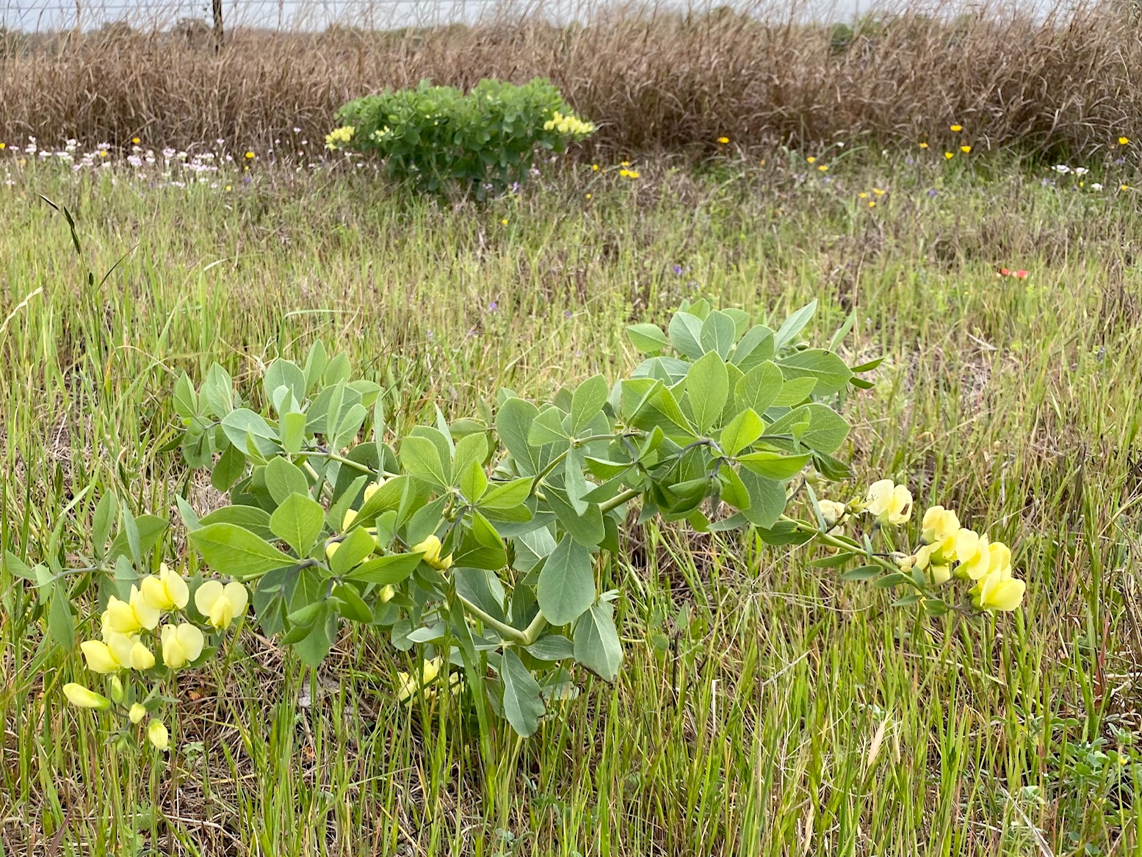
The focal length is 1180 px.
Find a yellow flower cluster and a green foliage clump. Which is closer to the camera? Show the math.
Yellow flower cluster: pixel (169, 637), depth ≈ 76.1 cm
Green foliage clump: pixel (460, 133), depth ≈ 285.8 cm
Depths: 76.1 < 285.8
Closer to the camera: yellow flower cluster
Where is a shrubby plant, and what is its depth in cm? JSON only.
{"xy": [495, 513], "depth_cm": 80.1}
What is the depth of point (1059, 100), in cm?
387.9
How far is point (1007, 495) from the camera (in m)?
1.40
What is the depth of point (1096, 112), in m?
3.73
